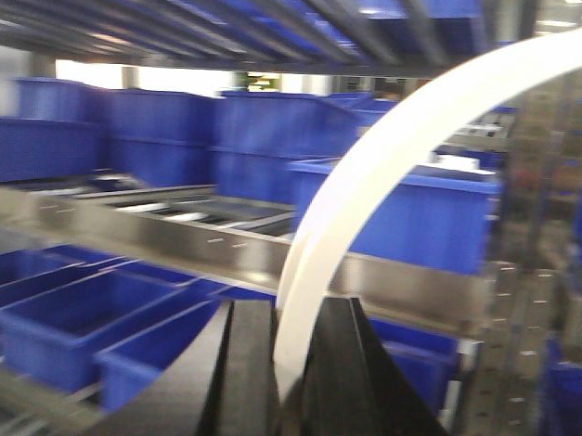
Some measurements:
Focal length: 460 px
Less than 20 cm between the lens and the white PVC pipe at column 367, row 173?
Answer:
Yes
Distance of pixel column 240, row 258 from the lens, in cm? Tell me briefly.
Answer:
Looks like 86.3 cm.
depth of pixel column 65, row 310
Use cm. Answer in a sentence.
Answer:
The depth is 160.1 cm.
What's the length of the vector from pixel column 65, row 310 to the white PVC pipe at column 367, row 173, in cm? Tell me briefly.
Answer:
Approximately 174.2 cm.
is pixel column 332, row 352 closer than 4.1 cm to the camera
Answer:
No
